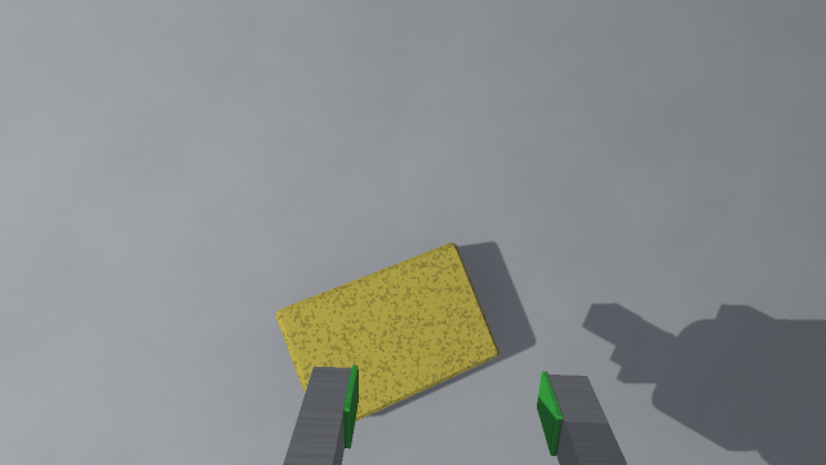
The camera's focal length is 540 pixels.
(1) What advance is still needed to bring the fingertips level with the sponge?
1) 0.39 meters
2) 0.10 meters
3) 0.20 meters
Solution: 2)
(2) Relative to the TCP, is the sponge off to the right?
1) Yes
2) No
Solution: 2)
(3) Give the along-axis distance from the fingertip plane to point (283,1).
1) 0.09 meters
2) 0.20 meters
Solution: 2)
(4) sideways offset point (716,231) vs gripper
1) 0.17 meters left
2) 0.17 meters right
Solution: 2)
(5) How far is point (63,355) laterally from where the fingertips are?
1) 0.17 meters left
2) 0.17 meters right
Solution: 1)
(6) What two moves in the plane normal to the approach direction would put the TCP in line with point (283,1)?
1) 0.08 meters left, then 0.10 meters down
2) 0.08 meters right, then 0.10 meters down
3) 0.08 meters right, then 0.10 meters up
4) 0.08 meters left, then 0.10 meters up
Solution: 4)
(7) how far till the fingertips are even with point (63,355)
1) 0.06 meters
2) 0.20 meters
3) 0.09 meters
4) 0.13 meters
Solution: 3)
